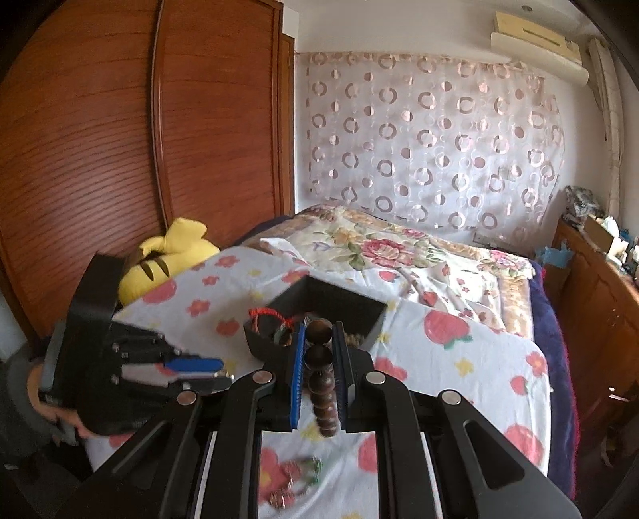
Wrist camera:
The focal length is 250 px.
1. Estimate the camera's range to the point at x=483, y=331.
31.8 cm.
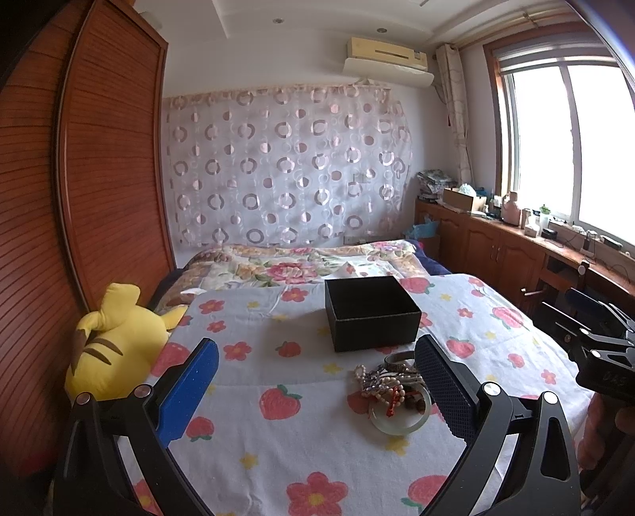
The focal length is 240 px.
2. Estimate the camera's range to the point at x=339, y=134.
193.9 cm.
